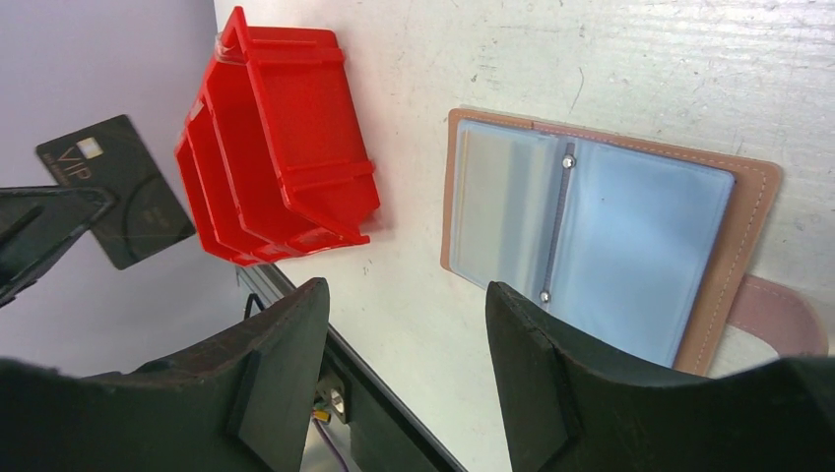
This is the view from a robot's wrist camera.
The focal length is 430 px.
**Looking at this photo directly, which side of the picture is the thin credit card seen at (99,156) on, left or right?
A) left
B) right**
A)

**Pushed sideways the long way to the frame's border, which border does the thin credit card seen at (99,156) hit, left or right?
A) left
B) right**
B)

